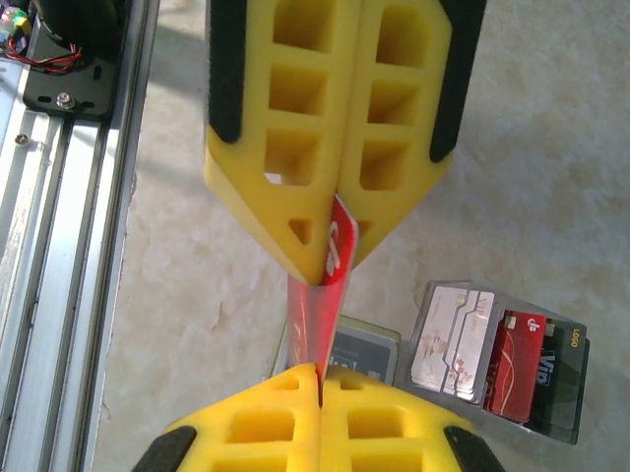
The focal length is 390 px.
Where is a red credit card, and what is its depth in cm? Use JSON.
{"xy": [513, 369], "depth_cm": 31.2}
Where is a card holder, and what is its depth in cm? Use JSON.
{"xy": [429, 356], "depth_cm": 33.8}
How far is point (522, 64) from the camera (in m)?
0.506
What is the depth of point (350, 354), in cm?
32.9
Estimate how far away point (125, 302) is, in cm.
31.2
